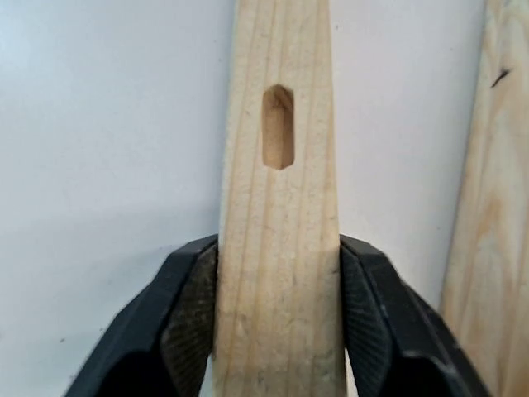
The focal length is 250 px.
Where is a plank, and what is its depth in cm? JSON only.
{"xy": [278, 334], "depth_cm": 7.5}
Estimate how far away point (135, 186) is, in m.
0.103
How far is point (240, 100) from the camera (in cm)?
9.0
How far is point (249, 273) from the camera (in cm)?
7.8
